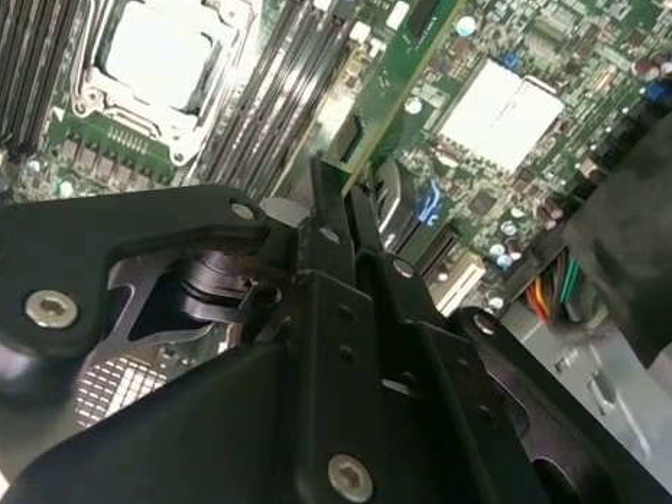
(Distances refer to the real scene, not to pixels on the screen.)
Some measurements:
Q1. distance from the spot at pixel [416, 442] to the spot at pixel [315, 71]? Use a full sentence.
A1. In the real scene, the spot at pixel [416, 442] and the spot at pixel [315, 71] are separated by 8.7 inches, point to point.

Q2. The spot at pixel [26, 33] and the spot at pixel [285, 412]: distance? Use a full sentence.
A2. The spot at pixel [26, 33] and the spot at pixel [285, 412] are 10.6 inches apart.

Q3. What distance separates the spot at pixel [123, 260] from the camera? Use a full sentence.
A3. The picture puts the spot at pixel [123, 260] at a depth of 3.4 inches.

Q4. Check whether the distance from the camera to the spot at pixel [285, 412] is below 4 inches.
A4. Yes.

